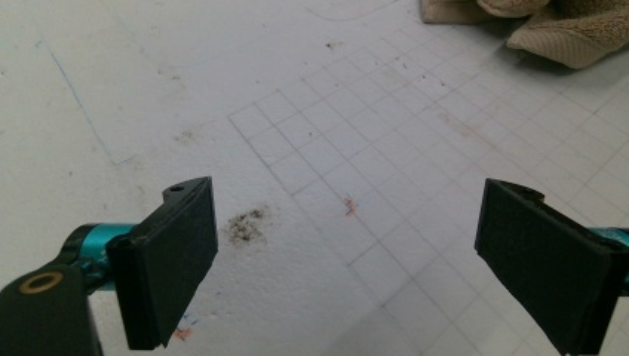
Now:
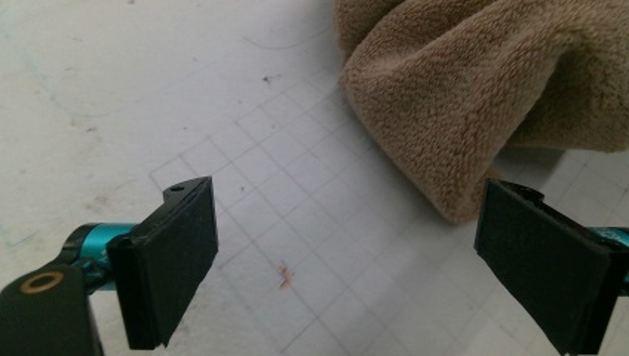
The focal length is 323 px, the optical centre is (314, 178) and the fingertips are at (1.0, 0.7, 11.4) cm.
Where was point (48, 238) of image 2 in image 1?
[145, 160]
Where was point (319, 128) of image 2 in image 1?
[378, 89]
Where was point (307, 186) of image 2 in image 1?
[369, 135]
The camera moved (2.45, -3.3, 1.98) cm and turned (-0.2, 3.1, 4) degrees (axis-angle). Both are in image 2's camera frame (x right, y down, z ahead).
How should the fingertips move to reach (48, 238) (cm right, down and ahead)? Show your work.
In image 1: (145, 160)
Lens distortion: small
Corrected for the turn = (145, 160) rotated by (0.2, -3.1, -4) degrees = (121, 171)
Shift in x = 121 - 48 = 73 px
Pixels from centre = 121 - 314 = -193 px
Depth = (focal length · move right - pixels from centre · move ahead) / shift = (323 · 2.45 - (-193) · 1.98) / 73 = (791.35 - (-382.14)) / 73 = 1173.49 / 73 = 16.1 cm
Right of the camera ≈ -13.5 cm
Down from the camera ≈ 3.0 cm
From the fingertips = (right, down, depth) - fingertips = (-13.5, 3.0, 16.1) - (1.0, 0.7, 11.4) = (-14.5, 2.3, 4.7) cm
If I closed now, would that point be between the fingertips? no
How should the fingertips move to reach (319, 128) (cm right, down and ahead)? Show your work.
In image 1: (378, 89)
Lens distortion: small
Corrected for the turn = (378, 89) rotated by (0.2, -3.1, -4) degrees = (354, 85)
Shift in y = 85 - 128 = -43 px
Pixels from centre = 85 - 178 = -93 px
Depth = (focal length · move down - pixels from centre · move ahead) / shift = (323 · (-3.3) - (-93) · 1.98) / (-43) = (-1065.9 - (-184.14)) / (-43) = -881.76 / (-43) = 20.5 cm
Right of the camera = (x - centre x) · depth / focal length = (319 - 314) · 20.5 / 323 = 0.3 cm
Down from the camera = (y - centre y) · depth / focal length = (128 - 178) · 20.5 / 323 = -3.2 cm
From the fingertips = (right, down, depth) - fingertips = (0.3, -3.2, 20.5) - (1.0, 0.7, 11.4) = (-0.7, -3.9, 9.1) cm
If I closed now, would that point be between the fingertips? no
